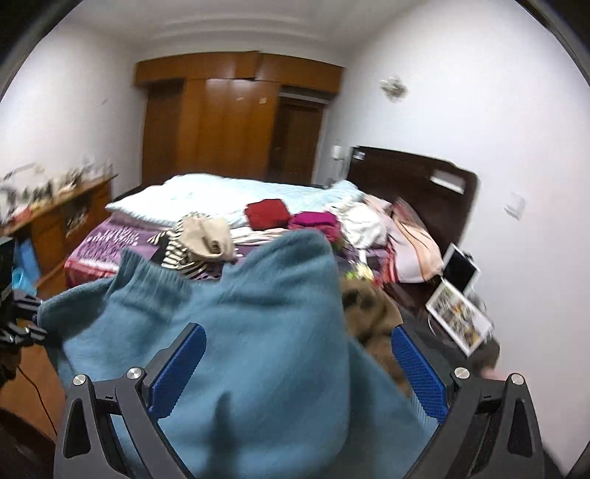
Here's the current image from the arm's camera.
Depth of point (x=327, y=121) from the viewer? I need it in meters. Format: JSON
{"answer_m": 3.229}

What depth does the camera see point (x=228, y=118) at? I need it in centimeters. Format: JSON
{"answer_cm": 263.6}

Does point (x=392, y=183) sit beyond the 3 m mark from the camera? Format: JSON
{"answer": false}

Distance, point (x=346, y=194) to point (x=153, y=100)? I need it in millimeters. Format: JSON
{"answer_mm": 3573}

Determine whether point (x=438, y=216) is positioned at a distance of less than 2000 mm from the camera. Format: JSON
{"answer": true}

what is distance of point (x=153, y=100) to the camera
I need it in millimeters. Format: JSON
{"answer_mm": 2462}

